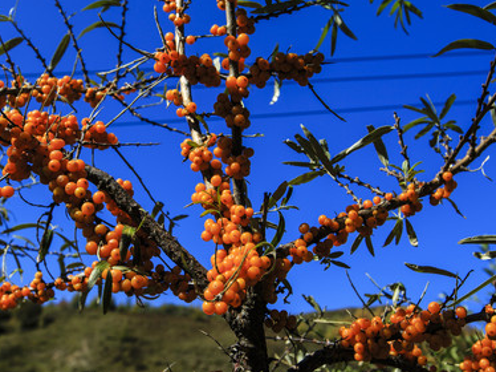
depth to the berry cluster located at (285, 68) (inches): 16
viewer distance to the spot at pixel (143, 250) (inches): 16
the spot at pixel (228, 109) distance to camera (inches): 16
the spot at pixel (364, 214) depth estimate (inches): 16
camera range to the spot at pixel (146, 225) (inches): 16
dist the berry cluster located at (285, 68) to the spot at pixel (143, 250) (inches): 6
the spot at pixel (146, 225) / the spot at pixel (364, 214) distance (inches): 6
